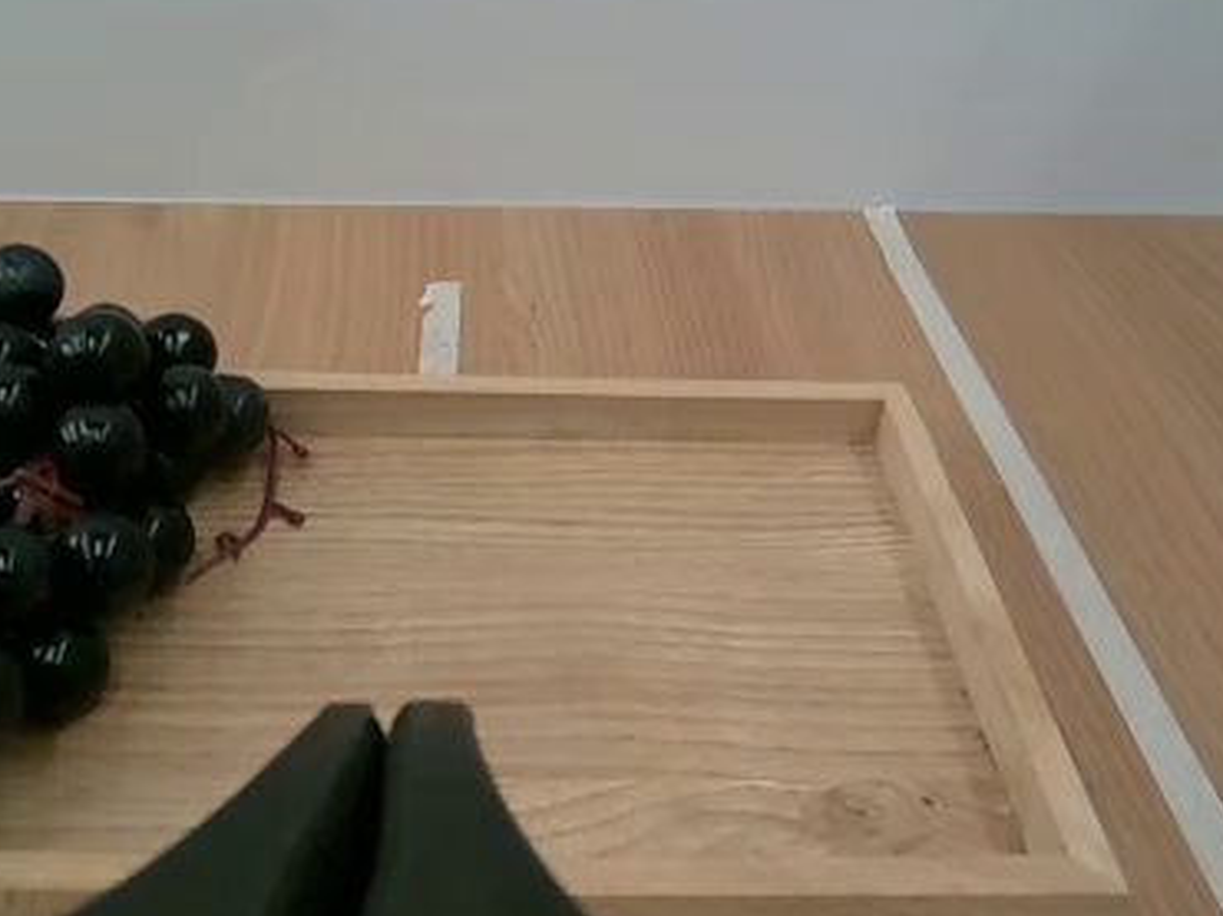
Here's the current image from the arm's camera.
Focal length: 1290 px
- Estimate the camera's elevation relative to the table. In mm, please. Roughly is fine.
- It's 220 millimetres up.
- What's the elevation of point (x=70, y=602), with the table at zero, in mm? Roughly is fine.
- Its height is 32 millimetres.
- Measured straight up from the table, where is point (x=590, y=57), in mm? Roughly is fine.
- Its height is 58 millimetres.
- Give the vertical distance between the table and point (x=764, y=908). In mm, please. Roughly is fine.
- It's 20 millimetres up.
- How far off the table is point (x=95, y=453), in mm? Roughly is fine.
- It's 48 millimetres up.
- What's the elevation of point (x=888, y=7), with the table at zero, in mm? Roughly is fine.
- It's 77 millimetres up.
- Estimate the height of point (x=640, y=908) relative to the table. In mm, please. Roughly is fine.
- Its height is 20 millimetres.
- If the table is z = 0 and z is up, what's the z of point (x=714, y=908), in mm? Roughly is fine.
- Its height is 20 millimetres.
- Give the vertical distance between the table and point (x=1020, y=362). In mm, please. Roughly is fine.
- Its height is 0 millimetres.
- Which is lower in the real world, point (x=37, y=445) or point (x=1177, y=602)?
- Point (x=1177, y=602) is lower.
